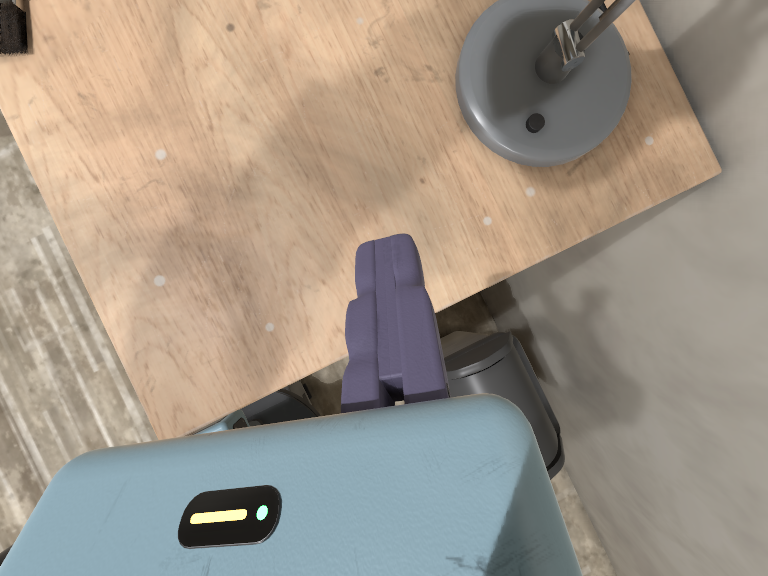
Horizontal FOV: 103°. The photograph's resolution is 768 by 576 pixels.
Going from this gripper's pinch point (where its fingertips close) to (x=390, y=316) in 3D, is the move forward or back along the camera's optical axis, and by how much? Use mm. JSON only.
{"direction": "back", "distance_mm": 30}

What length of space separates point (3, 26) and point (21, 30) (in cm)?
1.2

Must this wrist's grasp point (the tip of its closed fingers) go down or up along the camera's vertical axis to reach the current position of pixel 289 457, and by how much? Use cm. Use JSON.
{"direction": "down", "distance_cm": 4.4}

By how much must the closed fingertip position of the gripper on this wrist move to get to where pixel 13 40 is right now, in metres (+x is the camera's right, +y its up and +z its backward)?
(-0.338, 0.212, -0.162)

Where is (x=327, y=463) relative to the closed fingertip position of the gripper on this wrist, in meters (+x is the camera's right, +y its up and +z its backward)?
(-0.010, -0.044, 0.065)

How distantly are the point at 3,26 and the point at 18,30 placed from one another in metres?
0.011

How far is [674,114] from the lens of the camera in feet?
1.029

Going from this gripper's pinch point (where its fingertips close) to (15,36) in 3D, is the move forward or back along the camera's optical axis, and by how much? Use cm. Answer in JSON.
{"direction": "forward", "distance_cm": 16.1}

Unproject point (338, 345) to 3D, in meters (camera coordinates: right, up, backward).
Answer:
(-0.044, -0.055, -0.295)

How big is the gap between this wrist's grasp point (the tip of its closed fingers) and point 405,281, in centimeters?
2.6

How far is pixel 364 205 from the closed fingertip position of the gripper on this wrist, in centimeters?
19.4

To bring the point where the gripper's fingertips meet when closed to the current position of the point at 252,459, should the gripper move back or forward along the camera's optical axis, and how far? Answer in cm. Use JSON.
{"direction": "back", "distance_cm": 6.1}

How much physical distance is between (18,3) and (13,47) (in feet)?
0.141

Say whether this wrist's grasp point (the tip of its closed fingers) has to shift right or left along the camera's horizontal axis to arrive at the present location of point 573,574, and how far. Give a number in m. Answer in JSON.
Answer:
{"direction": "right", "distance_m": 0.024}

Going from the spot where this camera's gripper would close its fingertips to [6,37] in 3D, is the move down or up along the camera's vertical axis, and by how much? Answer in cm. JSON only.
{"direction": "up", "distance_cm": 21.5}

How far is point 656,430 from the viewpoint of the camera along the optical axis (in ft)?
1.954

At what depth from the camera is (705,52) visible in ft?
0.951

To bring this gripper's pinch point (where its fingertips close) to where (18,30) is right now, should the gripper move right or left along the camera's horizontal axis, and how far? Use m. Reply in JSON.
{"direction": "left", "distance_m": 0.337}

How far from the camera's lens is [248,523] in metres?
0.050

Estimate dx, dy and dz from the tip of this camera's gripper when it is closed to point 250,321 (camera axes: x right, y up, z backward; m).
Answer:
(-0.128, -0.045, -0.174)
